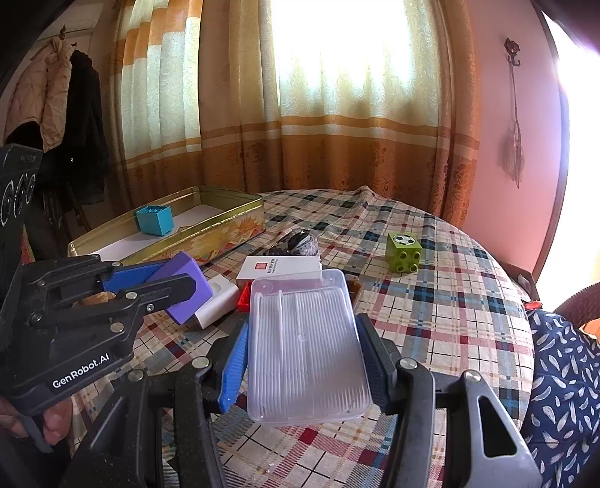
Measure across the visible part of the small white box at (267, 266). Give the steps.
Actual span ≈ 7.8 cm
Endpoints: (237, 274), (316, 255)
Span in pixels = √((316 − 237)² + (274 − 255)²) = 81 px
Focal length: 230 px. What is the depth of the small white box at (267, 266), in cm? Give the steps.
Distance from the camera = focal length × actual span ÷ span in pixels = 230 × 7.8 ÷ 81 = 22.1 cm
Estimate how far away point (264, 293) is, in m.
0.12
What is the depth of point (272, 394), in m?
0.08
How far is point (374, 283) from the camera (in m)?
0.23
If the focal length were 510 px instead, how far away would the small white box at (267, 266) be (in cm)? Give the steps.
Distance from the camera = focal length × actual span ÷ span in pixels = 510 × 7.8 ÷ 81 = 49.1 cm
